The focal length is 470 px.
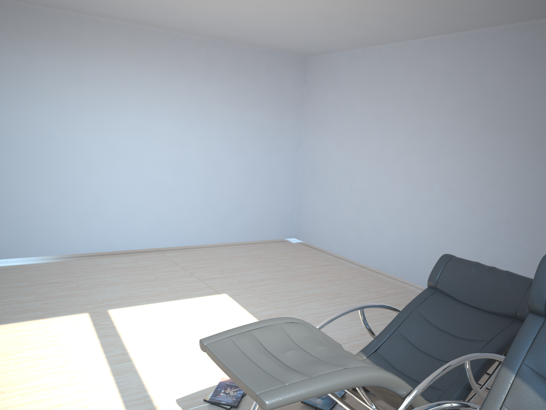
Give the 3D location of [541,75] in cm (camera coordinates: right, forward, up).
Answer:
(252, 443, 122)

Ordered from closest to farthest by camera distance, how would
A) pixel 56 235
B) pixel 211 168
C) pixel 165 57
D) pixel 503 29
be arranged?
pixel 503 29 < pixel 56 235 < pixel 165 57 < pixel 211 168

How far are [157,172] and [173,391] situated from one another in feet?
12.4

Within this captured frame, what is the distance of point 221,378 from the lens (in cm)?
328

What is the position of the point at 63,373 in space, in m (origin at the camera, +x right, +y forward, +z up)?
(-1.42, 3.20, -1.14)

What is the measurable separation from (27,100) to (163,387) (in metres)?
3.90

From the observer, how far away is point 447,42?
5273 millimetres

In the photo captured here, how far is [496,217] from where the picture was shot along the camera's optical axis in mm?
4835

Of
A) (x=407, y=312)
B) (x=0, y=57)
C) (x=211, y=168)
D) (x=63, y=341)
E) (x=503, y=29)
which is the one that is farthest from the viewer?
(x=211, y=168)

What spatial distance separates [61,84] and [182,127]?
1.59 meters

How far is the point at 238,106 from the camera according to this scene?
6.86 metres

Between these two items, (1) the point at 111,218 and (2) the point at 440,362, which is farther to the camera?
(1) the point at 111,218

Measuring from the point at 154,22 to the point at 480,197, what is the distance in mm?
4256

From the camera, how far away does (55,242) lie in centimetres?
580

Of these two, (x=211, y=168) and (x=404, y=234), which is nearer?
(x=404, y=234)

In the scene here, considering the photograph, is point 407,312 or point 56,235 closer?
point 407,312

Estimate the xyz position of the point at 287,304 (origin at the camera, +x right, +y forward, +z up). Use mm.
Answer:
(144, 4818, -1013)

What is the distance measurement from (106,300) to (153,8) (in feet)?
10.1

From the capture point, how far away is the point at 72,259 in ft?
19.2

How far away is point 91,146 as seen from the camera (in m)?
5.85

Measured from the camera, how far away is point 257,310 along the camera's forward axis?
4.60 meters

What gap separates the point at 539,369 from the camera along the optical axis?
6.47 feet

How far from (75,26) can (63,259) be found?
9.12 feet
